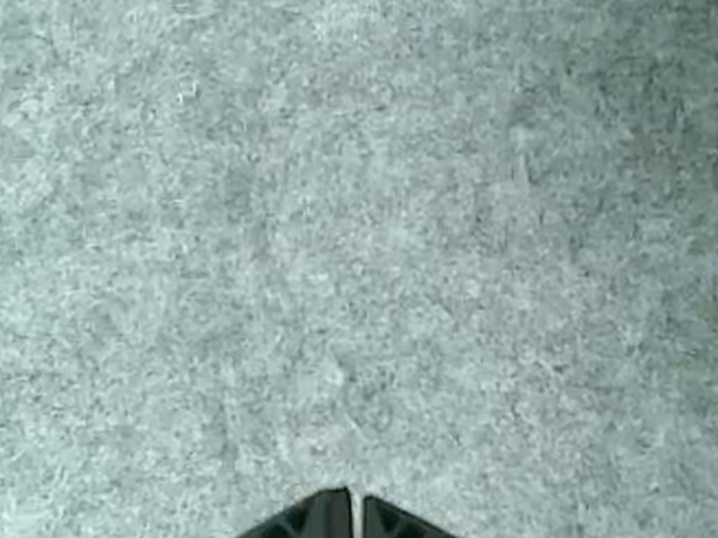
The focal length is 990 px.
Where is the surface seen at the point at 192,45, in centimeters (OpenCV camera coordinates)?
(-4.4, -5.9, 27.0)

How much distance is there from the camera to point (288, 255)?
0.267 meters

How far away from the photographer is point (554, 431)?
25.5 cm

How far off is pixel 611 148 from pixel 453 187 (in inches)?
1.63

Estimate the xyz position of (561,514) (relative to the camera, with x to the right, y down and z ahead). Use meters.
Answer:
(0.053, 0.065, 0.255)

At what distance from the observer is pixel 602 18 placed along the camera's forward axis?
255mm

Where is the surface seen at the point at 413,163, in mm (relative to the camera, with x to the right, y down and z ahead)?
(14, -27, 261)

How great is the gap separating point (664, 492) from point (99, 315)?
0.158 metres

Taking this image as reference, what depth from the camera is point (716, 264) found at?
24.9 centimetres

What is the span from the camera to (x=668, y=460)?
0.822ft

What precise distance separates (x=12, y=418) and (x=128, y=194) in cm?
7.1

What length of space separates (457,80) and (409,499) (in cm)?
11.1

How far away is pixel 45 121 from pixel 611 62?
0.497ft

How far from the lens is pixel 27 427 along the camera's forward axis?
0.278 m

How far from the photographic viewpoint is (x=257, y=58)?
269mm

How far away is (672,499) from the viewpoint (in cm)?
25.0

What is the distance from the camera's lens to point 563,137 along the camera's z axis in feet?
0.838

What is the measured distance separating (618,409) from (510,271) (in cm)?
4.6
